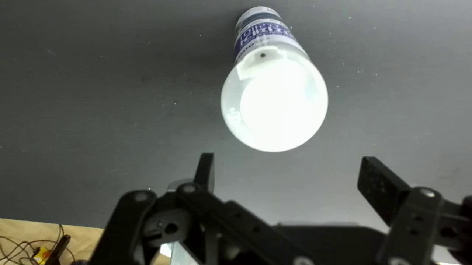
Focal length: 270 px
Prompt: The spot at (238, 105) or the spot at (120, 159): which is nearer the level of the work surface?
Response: spot at (120, 159)

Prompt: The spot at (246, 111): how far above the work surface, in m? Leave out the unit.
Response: 0.223

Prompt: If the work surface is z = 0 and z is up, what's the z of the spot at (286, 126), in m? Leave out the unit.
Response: 0.225

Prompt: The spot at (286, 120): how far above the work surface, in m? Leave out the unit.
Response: 0.225

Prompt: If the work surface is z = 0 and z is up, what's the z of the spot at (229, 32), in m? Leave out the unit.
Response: 0.000

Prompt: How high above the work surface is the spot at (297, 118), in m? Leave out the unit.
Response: 0.224

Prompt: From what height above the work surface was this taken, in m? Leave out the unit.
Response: 0.358

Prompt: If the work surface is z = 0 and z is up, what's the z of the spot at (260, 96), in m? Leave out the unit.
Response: 0.222

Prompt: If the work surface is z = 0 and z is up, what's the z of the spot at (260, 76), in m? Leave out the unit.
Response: 0.219

